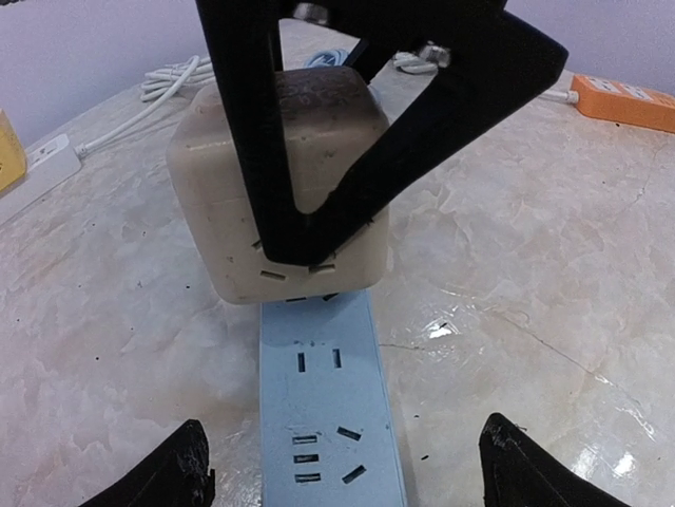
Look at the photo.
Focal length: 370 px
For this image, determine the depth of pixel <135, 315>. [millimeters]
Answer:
It's 179 millimeters away.
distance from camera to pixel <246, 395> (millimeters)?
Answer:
Its depth is about 148 millimeters.
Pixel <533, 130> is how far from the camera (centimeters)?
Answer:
28.1 centimeters, roughly.
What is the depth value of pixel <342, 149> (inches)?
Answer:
About 3.3 inches from the camera.
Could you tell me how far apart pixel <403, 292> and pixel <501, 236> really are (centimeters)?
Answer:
They're about 7.1 centimeters apart.
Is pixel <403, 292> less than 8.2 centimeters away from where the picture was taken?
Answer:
no
